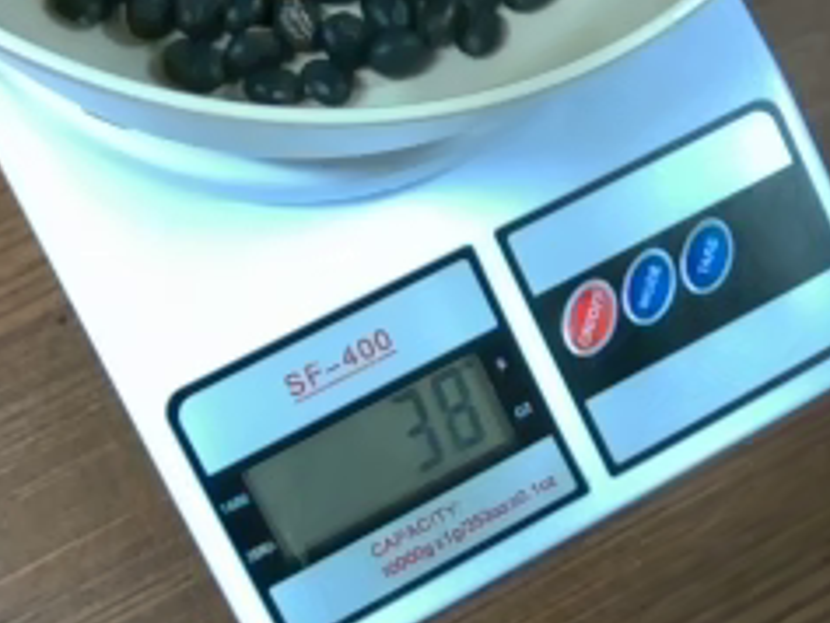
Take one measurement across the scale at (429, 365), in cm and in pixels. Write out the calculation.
Actual span: about 15.0 cm
Opposite edges: (103, 356), (750, 22)
Span in the image = sqrt((750 - 103)^2 + (356 - 22)^2) = 728 px
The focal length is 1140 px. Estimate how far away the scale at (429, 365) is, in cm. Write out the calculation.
Depth = focal length * actual span / span in the image = 1140 * 15.0 / 728 = 23.5 cm
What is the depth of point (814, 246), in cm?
24.1
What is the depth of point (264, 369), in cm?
21.8
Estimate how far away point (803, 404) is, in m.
0.242
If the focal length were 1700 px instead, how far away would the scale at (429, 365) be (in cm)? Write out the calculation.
Depth = focal length * actual span / span in the image = 1700 * 15.0 / 728 = 35.0 cm
